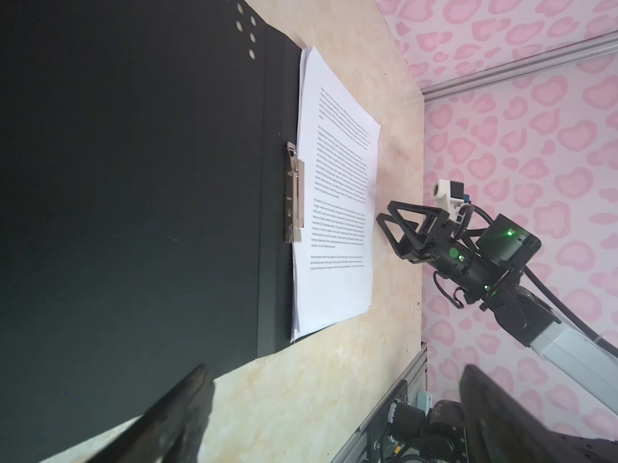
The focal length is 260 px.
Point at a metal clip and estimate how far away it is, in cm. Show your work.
Position in the image: (296, 166)
Edge pixels: (294, 242), (295, 145)
Span in the image = sqrt((295 - 294)^2 + (242 - 145)^2) = 97 px
True span ≈ 10.0 cm
Depth = focal length * true span / span in the image = 260 * 10.0 / 97 = 26.8 cm
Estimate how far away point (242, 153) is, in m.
0.23
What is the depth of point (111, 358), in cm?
15.4
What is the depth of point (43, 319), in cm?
13.1
